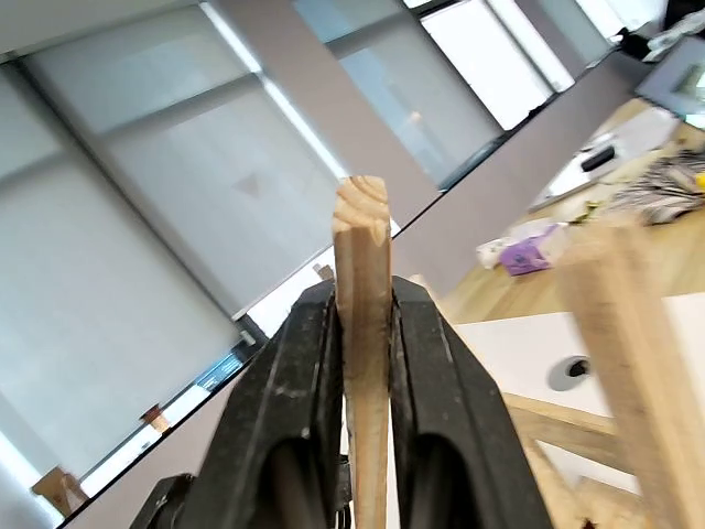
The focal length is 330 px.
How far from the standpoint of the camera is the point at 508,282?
826 millimetres

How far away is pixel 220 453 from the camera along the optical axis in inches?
2.21

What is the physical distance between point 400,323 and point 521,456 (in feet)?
0.10

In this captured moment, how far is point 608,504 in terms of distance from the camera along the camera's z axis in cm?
24.7

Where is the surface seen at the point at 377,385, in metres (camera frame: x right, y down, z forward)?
(0.005, 0.029, 0.087)

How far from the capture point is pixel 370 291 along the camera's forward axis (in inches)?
3.00

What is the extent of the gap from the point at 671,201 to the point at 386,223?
2.409 ft

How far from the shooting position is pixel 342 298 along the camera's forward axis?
3.05 inches

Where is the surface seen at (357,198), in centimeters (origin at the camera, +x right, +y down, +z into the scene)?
(0.0, -1.8, 8.1)

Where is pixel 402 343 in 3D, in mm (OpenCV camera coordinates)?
(9, 14, 69)

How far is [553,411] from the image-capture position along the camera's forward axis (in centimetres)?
19.7

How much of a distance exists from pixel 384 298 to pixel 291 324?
2.2cm

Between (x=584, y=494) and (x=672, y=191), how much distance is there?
0.59 metres

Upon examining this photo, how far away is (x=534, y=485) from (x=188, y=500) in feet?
0.17

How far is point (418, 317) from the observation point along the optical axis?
0.07 metres

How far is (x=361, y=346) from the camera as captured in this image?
0.08 m

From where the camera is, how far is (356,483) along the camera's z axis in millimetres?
107

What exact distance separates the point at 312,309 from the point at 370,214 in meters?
0.03
